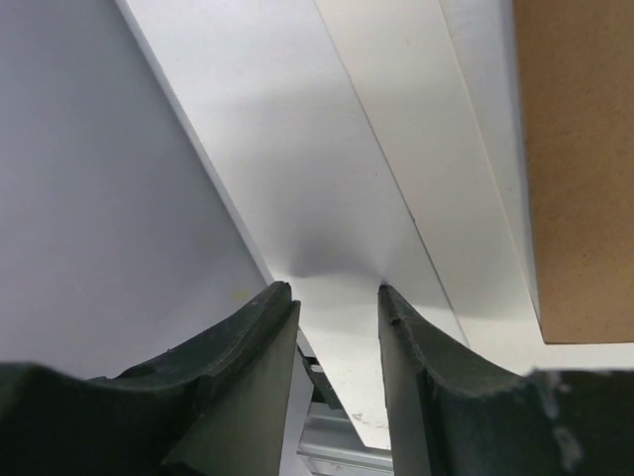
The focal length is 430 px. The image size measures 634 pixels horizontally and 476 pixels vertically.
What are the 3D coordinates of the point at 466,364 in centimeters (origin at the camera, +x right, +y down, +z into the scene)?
(2.7, 2.3, 7.6)

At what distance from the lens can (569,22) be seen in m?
0.080

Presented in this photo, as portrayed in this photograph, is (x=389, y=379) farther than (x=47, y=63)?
No

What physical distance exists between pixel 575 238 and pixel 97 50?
166mm

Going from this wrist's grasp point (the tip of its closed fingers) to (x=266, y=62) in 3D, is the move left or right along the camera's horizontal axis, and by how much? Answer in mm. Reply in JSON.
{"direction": "left", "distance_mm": 19}

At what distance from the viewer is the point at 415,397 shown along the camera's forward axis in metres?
0.064

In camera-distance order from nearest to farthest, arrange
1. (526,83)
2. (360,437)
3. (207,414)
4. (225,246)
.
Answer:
(207,414), (526,83), (225,246), (360,437)

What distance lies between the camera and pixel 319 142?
0.119 meters

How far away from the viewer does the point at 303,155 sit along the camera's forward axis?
0.124 metres

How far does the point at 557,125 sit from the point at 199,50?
0.296ft

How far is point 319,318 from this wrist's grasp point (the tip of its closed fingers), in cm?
2.9

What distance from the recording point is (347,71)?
10.3cm

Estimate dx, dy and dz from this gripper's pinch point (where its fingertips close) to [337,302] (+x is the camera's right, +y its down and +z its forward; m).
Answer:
(0.002, 0.006, 0.014)

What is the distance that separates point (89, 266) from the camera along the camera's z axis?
154 millimetres

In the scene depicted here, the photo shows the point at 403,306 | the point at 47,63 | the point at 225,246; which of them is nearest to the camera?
the point at 403,306

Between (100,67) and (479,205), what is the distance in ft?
0.454

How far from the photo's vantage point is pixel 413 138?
0.108 meters

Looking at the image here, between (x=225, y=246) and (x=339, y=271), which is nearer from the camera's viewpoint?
(x=339, y=271)

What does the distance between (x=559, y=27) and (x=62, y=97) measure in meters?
0.146

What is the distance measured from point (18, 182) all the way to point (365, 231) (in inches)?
4.15

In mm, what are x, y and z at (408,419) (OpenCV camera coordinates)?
(16, 31, 71)

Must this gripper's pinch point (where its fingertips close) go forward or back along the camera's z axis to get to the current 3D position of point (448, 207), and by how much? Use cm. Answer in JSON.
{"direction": "back", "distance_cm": 3.1}

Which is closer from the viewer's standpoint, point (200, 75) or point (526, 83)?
point (526, 83)

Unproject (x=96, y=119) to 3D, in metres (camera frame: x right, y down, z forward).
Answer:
(-0.077, -0.042, 0.157)

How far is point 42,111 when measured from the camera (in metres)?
0.140

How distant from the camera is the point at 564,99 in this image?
0.089 m

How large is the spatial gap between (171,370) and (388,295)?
0.069 meters
